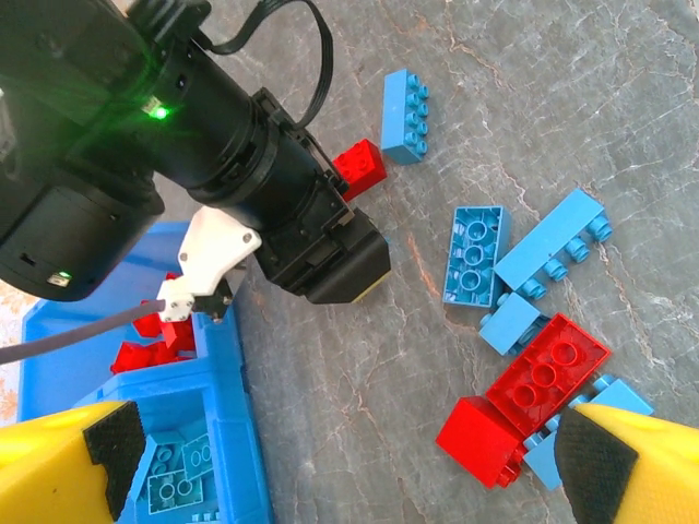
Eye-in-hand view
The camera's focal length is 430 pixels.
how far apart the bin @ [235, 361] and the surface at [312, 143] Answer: Approx. 209 millimeters
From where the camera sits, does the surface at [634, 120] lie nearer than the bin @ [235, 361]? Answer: Yep
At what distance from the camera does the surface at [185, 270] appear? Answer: Approx. 268 millimeters
